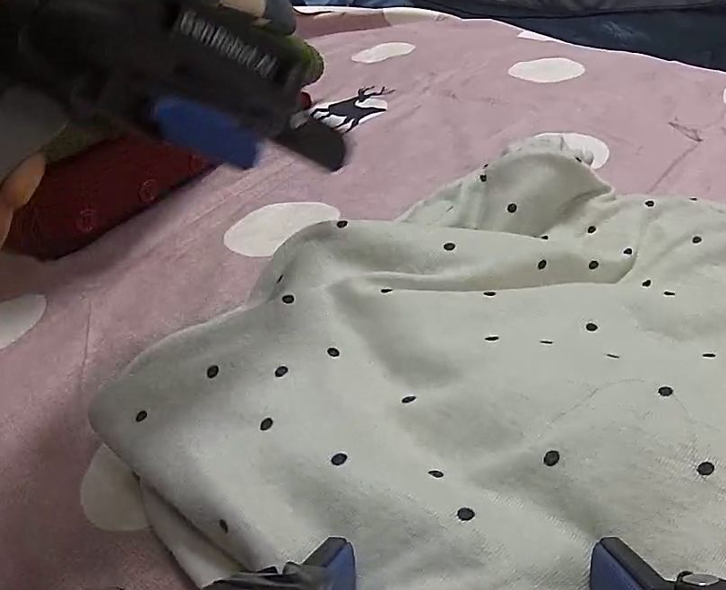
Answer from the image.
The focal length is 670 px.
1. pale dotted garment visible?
yes
